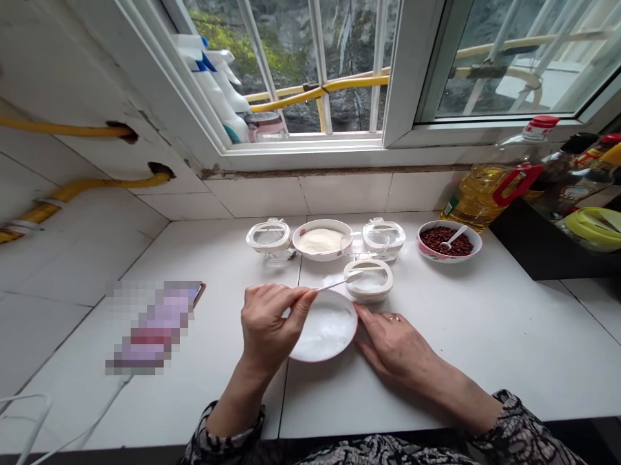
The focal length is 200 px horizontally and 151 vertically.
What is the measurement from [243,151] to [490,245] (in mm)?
597

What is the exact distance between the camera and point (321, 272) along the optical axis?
16.24 inches

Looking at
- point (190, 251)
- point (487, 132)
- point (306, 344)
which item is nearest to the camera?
point (306, 344)

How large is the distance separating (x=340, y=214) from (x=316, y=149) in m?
0.204

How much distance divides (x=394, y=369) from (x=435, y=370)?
0.158ft

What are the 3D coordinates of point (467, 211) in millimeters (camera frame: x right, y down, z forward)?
(337, -62, 382)

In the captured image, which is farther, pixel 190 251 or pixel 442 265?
pixel 190 251

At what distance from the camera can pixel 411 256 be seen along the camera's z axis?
396 millimetres

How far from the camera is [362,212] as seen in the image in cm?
50.8

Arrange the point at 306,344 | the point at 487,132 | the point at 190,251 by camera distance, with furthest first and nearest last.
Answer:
the point at 190,251
the point at 487,132
the point at 306,344

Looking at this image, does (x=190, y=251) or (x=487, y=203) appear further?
(x=190, y=251)

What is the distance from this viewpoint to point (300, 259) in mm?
441

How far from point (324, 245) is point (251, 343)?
23.5cm

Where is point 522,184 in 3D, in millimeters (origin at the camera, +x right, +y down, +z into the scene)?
(350, -107, 278)

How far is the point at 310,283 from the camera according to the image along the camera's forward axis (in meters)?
0.397

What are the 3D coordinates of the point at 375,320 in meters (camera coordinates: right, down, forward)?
(0.089, 0.159, 0.263)

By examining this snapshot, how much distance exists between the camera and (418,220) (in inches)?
18.58

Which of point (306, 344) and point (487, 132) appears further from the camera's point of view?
point (487, 132)

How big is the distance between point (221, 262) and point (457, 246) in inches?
19.60

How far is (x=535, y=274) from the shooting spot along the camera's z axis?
31.6 cm

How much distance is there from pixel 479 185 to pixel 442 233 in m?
0.135

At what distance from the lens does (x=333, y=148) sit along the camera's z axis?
0.406m

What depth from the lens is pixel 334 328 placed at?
0.992ft
